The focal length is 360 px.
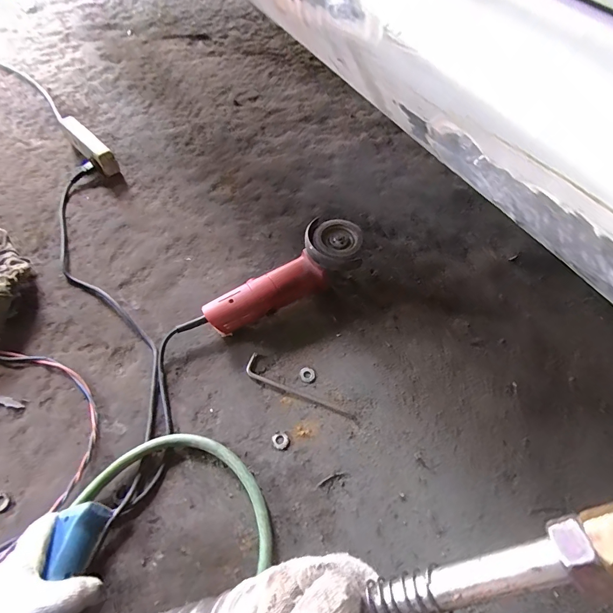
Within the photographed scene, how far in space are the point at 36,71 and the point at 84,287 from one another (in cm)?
75.6

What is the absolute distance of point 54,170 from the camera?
74.2 cm

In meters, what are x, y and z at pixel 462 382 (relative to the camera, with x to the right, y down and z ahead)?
(0.249, 0.121, 0.573)

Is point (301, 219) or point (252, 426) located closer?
point (252, 426)

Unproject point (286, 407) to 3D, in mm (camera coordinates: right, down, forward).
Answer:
(-30, 150, 531)

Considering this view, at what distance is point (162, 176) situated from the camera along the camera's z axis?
0.721 meters

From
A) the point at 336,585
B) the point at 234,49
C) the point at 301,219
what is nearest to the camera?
the point at 336,585

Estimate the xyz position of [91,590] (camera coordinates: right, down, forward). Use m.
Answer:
(-0.199, 0.263, 0.332)

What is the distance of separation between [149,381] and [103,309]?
15.6 cm

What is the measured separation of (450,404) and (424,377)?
5.5cm

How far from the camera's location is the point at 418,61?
0.545ft

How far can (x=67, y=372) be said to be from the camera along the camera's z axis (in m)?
0.534

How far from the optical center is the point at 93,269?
0.631 meters

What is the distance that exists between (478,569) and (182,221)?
674 mm

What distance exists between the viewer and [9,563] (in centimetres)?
32.9

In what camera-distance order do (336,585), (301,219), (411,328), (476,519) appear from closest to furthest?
(336,585), (476,519), (411,328), (301,219)

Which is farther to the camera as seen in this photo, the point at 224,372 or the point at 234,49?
the point at 234,49

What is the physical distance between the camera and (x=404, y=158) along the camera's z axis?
2.695 ft

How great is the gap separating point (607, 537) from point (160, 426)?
50.0 cm

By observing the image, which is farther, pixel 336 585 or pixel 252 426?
pixel 252 426

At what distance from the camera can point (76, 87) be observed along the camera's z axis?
0.859 m

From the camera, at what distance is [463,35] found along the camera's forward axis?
147 mm

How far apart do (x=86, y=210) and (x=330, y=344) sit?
53.5 cm
